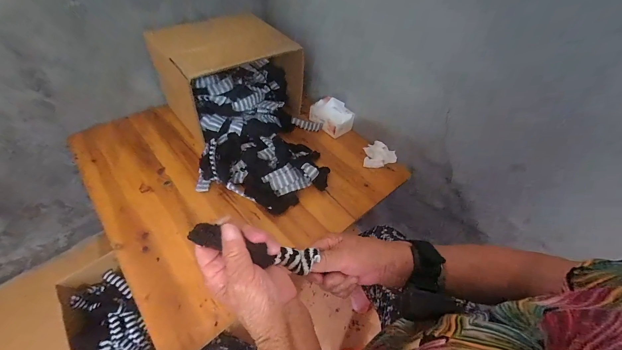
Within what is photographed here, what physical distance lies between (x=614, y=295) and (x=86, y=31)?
3.399 ft

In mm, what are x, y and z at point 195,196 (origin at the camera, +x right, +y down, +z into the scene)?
(-302, 57, 684)

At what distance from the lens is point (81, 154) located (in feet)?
2.376

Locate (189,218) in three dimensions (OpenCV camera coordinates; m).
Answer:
(-0.296, 0.105, 0.638)

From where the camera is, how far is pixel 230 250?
0.812 ft

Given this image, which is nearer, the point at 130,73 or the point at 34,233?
the point at 130,73

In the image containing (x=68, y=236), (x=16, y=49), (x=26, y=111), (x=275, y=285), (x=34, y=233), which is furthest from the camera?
(x=68, y=236)

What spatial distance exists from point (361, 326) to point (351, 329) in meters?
0.044

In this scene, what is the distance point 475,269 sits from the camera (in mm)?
337

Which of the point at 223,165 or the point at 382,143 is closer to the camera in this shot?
the point at 223,165

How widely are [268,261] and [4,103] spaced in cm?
82.5

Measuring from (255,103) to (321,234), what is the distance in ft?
1.521

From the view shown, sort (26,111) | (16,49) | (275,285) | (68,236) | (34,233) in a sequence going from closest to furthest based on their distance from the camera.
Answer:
(275,285), (16,49), (26,111), (34,233), (68,236)

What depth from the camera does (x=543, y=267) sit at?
1.037 feet

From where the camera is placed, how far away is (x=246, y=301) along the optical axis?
236 millimetres

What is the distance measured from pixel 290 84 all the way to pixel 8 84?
0.706 metres

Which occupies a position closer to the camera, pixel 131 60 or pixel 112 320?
pixel 112 320

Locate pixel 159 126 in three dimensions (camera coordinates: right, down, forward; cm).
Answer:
(-48.2, -15.6, 83.6)

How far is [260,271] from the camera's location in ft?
0.835

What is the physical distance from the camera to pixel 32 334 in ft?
2.591

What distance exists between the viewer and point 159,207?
648mm

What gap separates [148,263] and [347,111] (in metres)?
0.668

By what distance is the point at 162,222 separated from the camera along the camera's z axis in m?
0.621
